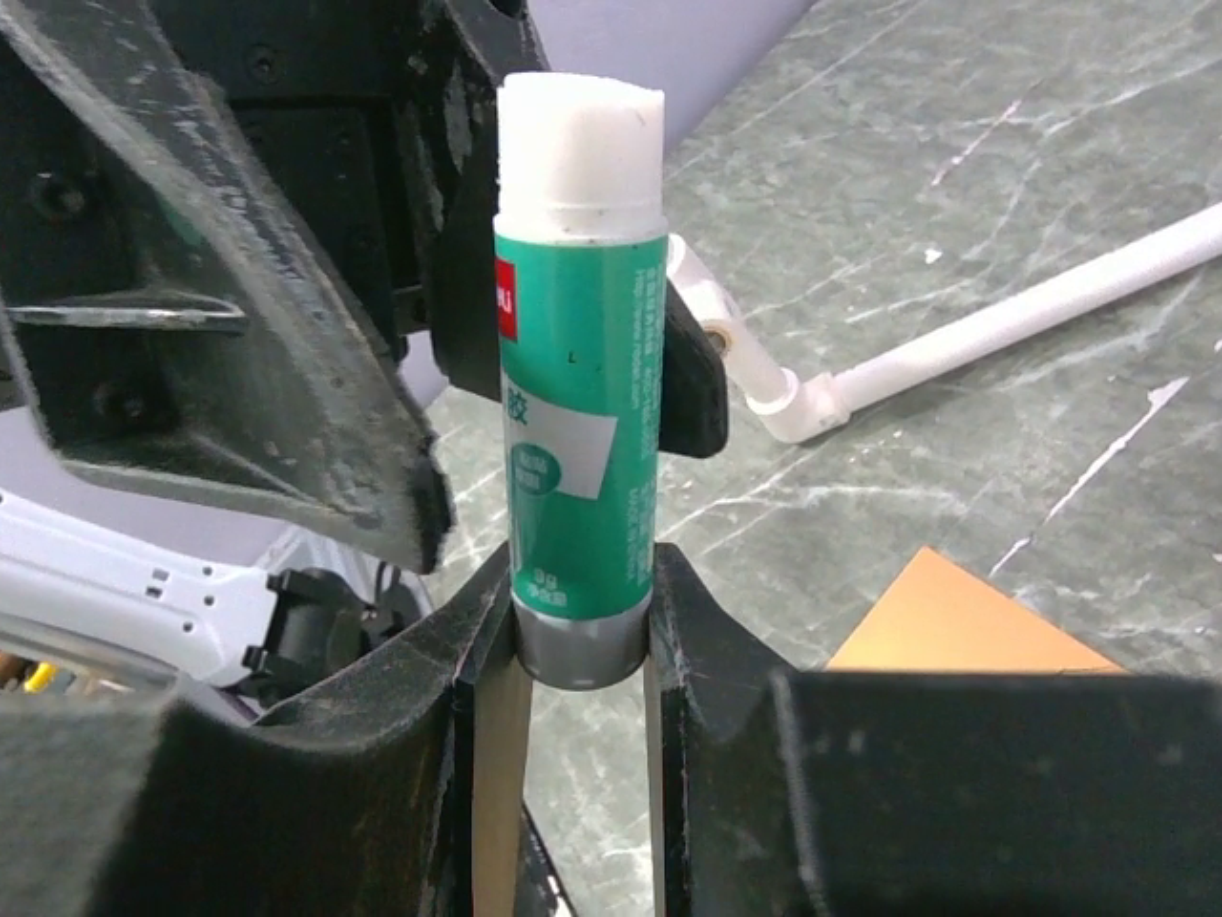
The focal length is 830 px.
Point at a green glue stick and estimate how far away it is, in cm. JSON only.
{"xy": [581, 230], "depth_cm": 8.7}
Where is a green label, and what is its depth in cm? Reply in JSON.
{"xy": [575, 291], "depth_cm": 9.0}
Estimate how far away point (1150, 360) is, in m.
0.433
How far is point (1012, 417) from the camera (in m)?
0.460
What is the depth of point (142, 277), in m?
0.119
